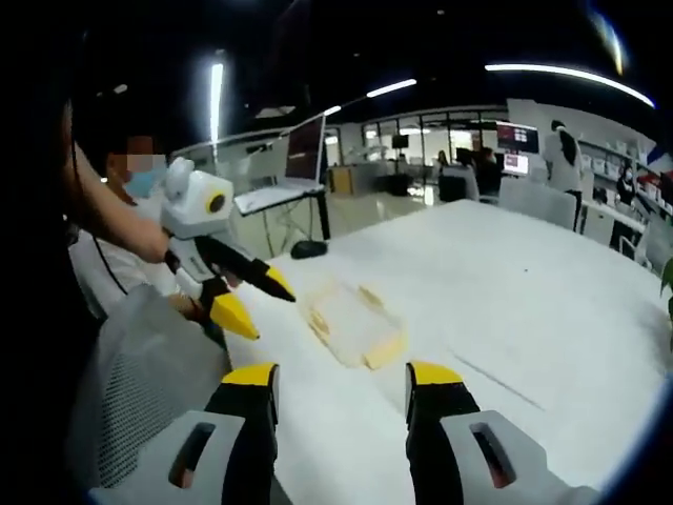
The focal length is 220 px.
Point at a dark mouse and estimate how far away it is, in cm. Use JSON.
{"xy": [302, 249], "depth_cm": 56.5}
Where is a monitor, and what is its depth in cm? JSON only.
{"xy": [305, 142], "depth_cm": 69.5}
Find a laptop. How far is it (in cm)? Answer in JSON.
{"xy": [300, 179], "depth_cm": 73.9}
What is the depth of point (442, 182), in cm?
398.0
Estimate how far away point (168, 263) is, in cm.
18.1
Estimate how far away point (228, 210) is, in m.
0.230
